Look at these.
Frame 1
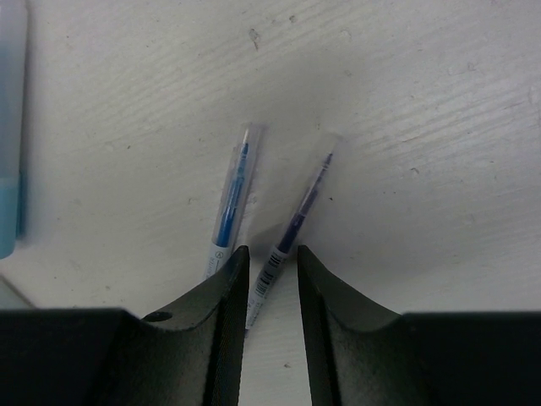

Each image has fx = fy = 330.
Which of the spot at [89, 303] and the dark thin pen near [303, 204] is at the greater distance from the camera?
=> Measured from the camera, the farther of the spot at [89, 303] and the dark thin pen near [303, 204] is the spot at [89, 303].
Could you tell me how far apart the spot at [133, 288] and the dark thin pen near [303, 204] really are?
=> Measured in 3D, the distance from the spot at [133, 288] to the dark thin pen near [303, 204] is 0.101 m.
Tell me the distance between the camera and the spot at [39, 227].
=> The spot at [39, 227] lies at roughly 0.163 m from the camera.
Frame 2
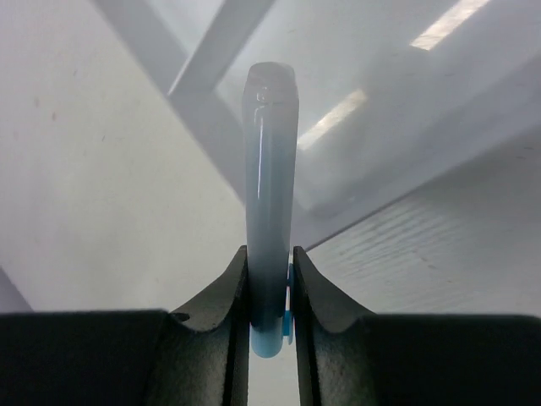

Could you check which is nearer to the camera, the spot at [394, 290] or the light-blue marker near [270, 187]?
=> Of the spot at [394, 290] and the light-blue marker near [270, 187], the shallower in depth is the light-blue marker near [270, 187].
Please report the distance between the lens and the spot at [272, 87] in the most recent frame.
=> The distance between the camera and the spot at [272, 87] in the most recent frame comes out to 0.081 m.
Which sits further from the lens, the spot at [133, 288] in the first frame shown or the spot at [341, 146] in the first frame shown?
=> Of the two, the spot at [341, 146] in the first frame shown and the spot at [133, 288] in the first frame shown, the farther is the spot at [133, 288] in the first frame shown.
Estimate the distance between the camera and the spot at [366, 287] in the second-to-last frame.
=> The depth at the spot at [366, 287] in the second-to-last frame is 0.152 m.
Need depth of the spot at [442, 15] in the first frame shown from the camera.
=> The spot at [442, 15] in the first frame shown sits 0.107 m from the camera.
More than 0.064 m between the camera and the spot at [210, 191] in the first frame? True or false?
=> true
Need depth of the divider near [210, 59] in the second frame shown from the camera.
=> The depth of the divider near [210, 59] in the second frame shown is 0.179 m.
